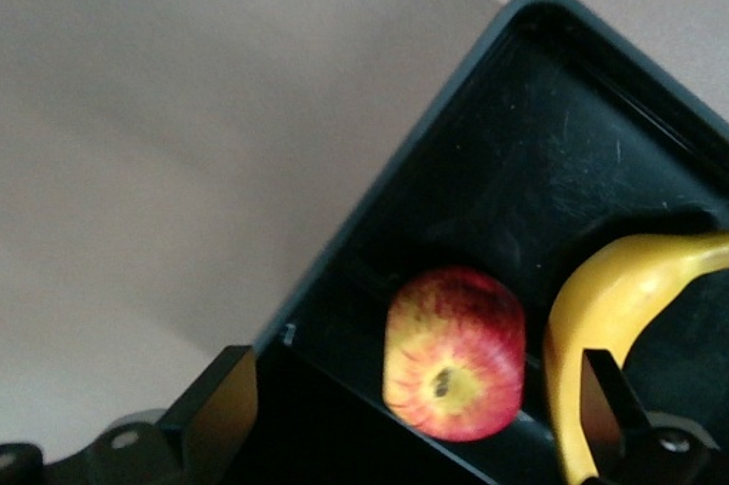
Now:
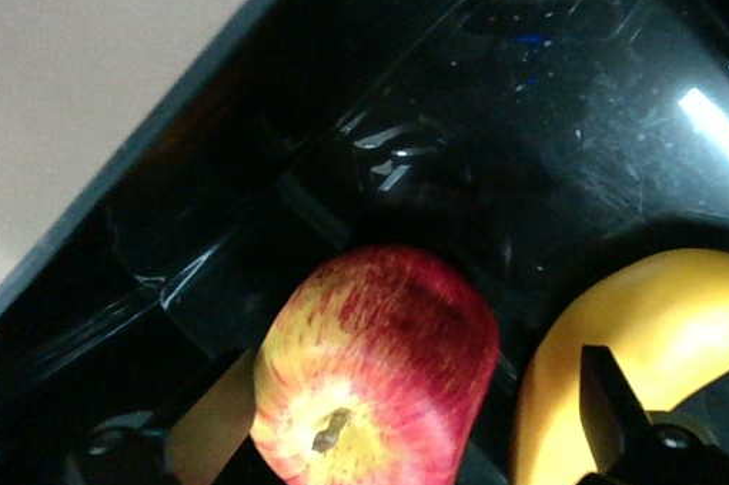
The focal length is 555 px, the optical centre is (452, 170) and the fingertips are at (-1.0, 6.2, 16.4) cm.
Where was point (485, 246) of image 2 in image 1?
[500, 255]
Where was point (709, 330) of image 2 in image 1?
[647, 284]
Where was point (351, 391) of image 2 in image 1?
[454, 353]
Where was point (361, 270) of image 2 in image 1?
[432, 284]
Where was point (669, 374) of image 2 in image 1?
[630, 315]
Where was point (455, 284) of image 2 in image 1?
[489, 280]
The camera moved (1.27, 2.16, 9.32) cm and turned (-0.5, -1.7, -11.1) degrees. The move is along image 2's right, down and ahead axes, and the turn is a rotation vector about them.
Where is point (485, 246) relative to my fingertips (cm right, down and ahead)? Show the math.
In image 1: (500, 255)
Lens distortion: small, but the point shifts too little to triangulate reliably
Depth ≈ 19.1 cm
Right of the camera = (x − centre x) × depth ÷ focal length = (485 − 452) × 19.1 ÷ 555 = 1.1 cm
Down from the camera = (y − centre y) × depth ÷ focal length = (246 − 170) × 19.1 ÷ 555 = 2.6 cm
From the fingertips = (right, down, depth) − fingertips = (1.1, 2.6, 19.1) − (-1.0, 6.2, 16.4) = (2.1, -3.6, 2.7) cm
Between the fingers? no
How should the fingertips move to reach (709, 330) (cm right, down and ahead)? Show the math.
In image 1: (647, 284)
Lens distortion: small
Without the rotation = (647, 284) rotated by (0.5, 1.7, 11.1) degrees = (640, 317)
Shift in x = 640 − 709 = -69 px
Pixels from centre = 640 − 452 = 188 px
Depth = (focal length × move right − pixels from centre × move ahead) ÷ shift = (555 × 1.27 − 188 × 9.32) ÷ (-69) = (704.85 − 1752.16) ÷ (-69) = -1047.31 ÷ (-69) = 15.2 cm
Right of the camera = (x − centre x) × depth ÷ focal length = (709 − 452) × 15.2 ÷ 555 = 7.0 cm
Down from the camera = (y − centre y) × depth ÷ focal length = (330 − 170) × 15.2 ÷ 555 = 4.4 cm
From the fingertips = (right, down, depth) − fingertips = (7.0, 4.4, 15.2) − (-1.0, 6.2, 16.4) = (8.0, -1.8, -1.2) cm
Between the fingers? no
